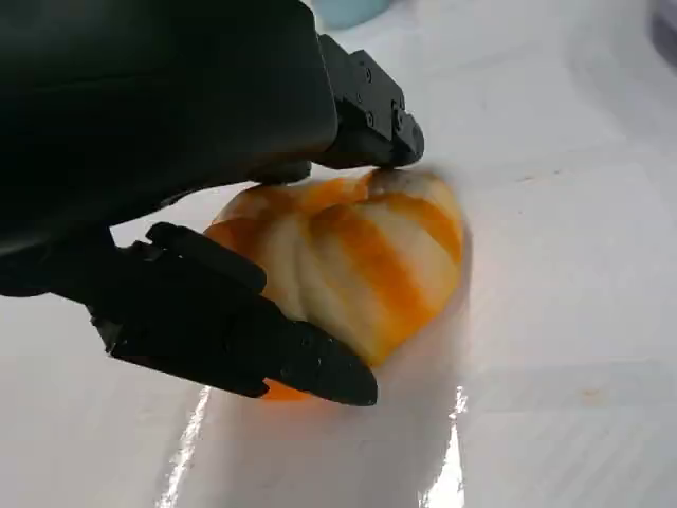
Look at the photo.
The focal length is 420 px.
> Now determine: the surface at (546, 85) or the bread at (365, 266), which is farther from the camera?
the surface at (546, 85)
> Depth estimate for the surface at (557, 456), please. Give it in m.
About 0.111 m.
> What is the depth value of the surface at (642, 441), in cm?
10.7 cm, roughly.
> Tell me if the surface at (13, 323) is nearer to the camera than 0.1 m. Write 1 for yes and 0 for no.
0
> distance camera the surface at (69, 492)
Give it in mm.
162 mm from the camera.
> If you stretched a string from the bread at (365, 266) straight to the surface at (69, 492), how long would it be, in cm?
They're about 14.9 cm apart.
